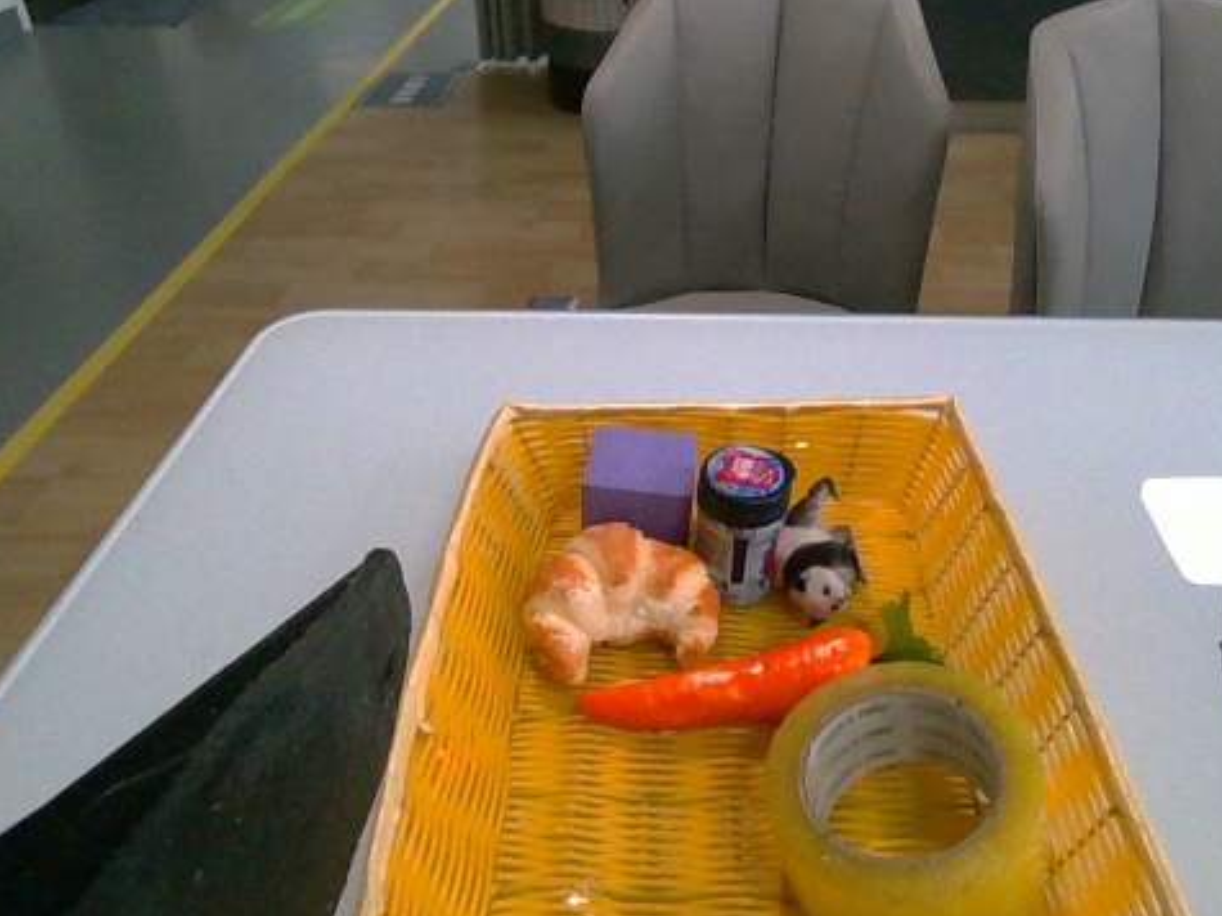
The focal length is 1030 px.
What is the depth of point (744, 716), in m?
0.475
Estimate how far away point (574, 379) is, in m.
0.777
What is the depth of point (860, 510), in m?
0.611
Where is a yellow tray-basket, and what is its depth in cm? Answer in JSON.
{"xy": [554, 842], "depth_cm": 42.9}
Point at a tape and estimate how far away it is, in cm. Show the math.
Pixel: (937, 912)
Edge pixels: (773, 818), (1043, 818)
Apparent size = 1043 - 773 = 270 px
Actual size ≈ 10.1 cm
Distance from the camera = focal length × actual size / apparent size = 1030 × 10.1 / 270 = 38.5 cm
